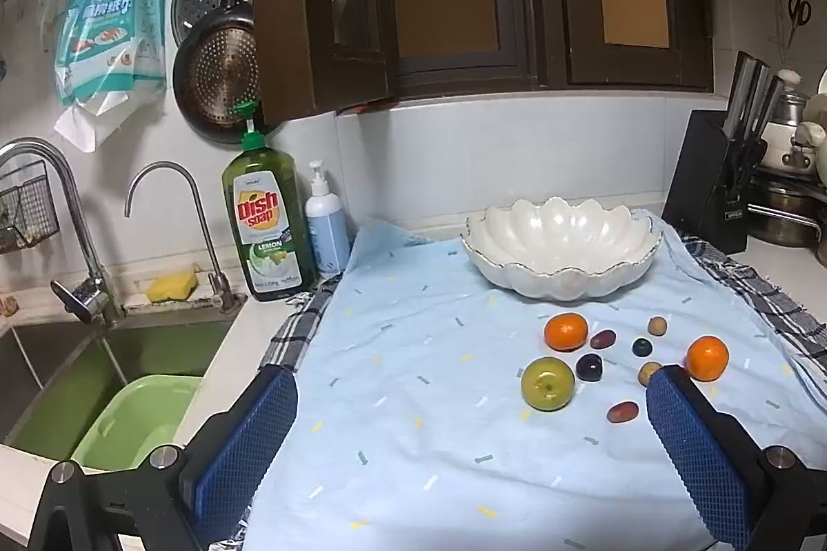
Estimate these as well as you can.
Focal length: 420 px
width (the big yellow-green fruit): 5 centimeters
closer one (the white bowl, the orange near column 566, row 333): The orange
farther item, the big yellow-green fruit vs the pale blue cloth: The big yellow-green fruit
